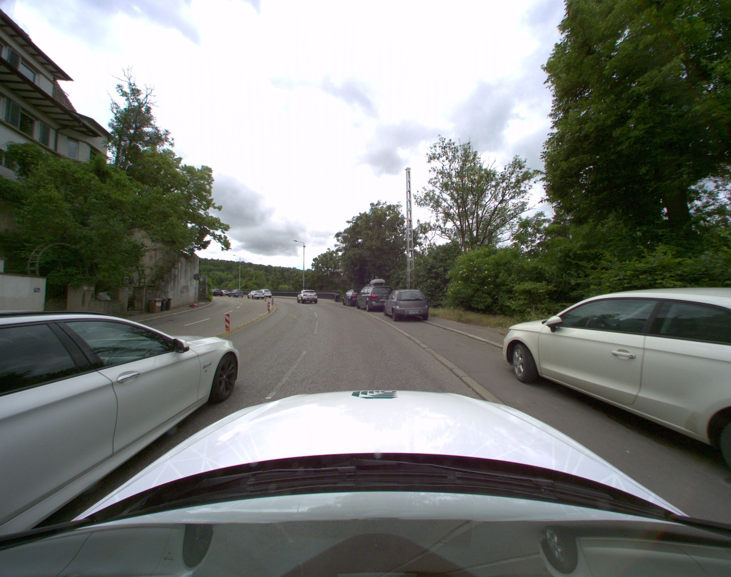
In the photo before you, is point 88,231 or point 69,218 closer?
point 69,218

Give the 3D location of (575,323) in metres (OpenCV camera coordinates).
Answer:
(2.57, 0.45, 3.44)

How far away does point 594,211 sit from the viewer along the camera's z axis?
7313mm

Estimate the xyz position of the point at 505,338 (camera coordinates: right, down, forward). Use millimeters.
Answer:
(2266, 864, 4607)

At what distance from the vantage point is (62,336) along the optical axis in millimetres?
2020

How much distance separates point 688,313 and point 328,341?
724 centimetres

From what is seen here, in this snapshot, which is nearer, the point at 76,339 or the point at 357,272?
the point at 76,339

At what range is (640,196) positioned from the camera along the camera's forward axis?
23.5 ft

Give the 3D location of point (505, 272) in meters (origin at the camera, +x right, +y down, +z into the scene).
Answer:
(5.83, -0.62, 11.78)

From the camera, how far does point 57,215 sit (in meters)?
11.2

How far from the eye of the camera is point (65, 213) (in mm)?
11442

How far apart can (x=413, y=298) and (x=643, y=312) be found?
988 cm

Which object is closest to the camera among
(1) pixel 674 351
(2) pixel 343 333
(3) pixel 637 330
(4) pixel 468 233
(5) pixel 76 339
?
(5) pixel 76 339

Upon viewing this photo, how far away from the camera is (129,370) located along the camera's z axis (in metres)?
2.36

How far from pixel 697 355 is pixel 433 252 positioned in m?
14.3

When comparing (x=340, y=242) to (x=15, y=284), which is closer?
(x=15, y=284)

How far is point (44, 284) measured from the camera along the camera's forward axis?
11199 mm

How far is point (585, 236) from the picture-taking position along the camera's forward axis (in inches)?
422

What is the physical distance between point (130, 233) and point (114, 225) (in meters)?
1.81

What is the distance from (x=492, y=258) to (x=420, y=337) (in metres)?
6.12

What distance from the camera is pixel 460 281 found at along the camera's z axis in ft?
41.2

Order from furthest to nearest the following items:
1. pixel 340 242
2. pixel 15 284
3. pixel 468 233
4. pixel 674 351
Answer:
pixel 340 242 > pixel 468 233 > pixel 15 284 > pixel 674 351

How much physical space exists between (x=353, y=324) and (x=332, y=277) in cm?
3970
